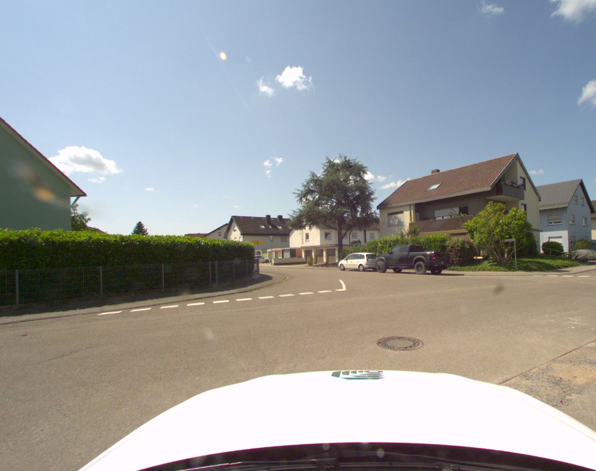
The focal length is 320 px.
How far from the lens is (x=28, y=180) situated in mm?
22741

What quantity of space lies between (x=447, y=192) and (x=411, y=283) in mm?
19191

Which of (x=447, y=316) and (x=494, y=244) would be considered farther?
(x=494, y=244)

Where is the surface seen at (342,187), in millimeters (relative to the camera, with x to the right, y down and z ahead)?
(5052, -5106, 34013)

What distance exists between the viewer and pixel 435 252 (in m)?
19.1

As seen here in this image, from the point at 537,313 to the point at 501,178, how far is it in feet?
92.0

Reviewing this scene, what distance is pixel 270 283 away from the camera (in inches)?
728

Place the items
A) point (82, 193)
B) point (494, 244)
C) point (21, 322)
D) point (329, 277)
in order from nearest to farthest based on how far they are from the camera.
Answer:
point (21, 322)
point (329, 277)
point (494, 244)
point (82, 193)

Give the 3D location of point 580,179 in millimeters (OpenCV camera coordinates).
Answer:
(38375, -7707, 37218)

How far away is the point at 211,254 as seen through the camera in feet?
55.5

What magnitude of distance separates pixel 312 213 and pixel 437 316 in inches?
1190

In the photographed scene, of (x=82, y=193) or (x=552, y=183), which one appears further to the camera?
(x=552, y=183)

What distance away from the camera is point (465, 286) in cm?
1132

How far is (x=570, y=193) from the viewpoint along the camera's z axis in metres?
35.8

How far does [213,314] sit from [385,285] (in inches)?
286

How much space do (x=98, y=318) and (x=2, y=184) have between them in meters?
17.1

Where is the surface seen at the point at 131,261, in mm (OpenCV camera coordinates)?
(-6453, 1076, 13986)

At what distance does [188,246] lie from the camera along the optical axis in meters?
15.6

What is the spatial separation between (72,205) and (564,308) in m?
29.3

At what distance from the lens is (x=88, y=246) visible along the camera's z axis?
510 inches

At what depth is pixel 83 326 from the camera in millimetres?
8188

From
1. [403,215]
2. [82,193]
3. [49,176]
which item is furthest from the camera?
[403,215]
